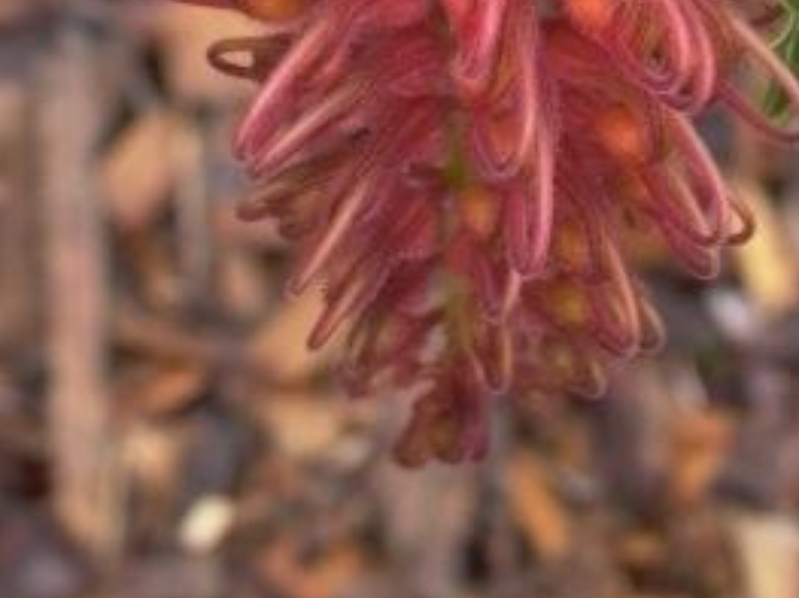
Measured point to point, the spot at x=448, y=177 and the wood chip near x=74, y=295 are 20.0cm apart.
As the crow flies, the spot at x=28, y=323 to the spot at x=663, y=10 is 22.1cm.
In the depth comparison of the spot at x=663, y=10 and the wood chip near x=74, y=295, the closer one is the spot at x=663, y=10.
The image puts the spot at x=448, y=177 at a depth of 28.3cm.
